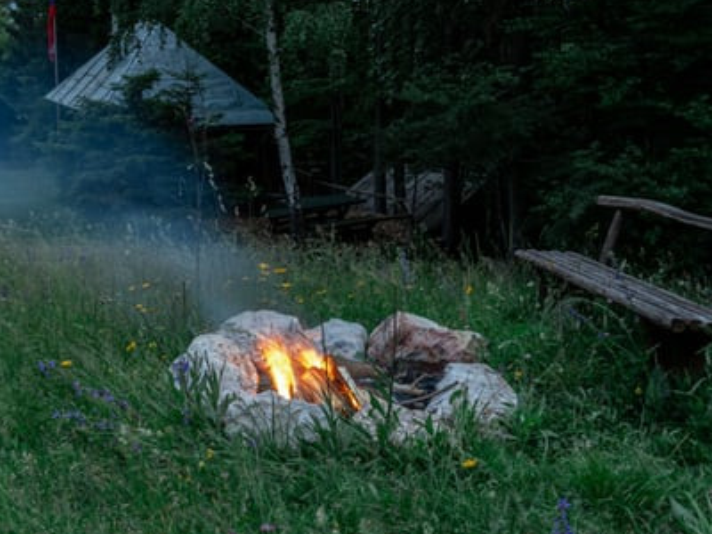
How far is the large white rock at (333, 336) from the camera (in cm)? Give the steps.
Edges: (304, 331), (366, 346)
Physical size ≈ 38.3 cm
Apparent size = √((366 - 304)² + (346 - 331)²) = 64 px
Focal length ≈ 810 px
Distance from the camera = focal length × physical size / apparent size = 810 × 38.3 / 64 = 484.7 cm
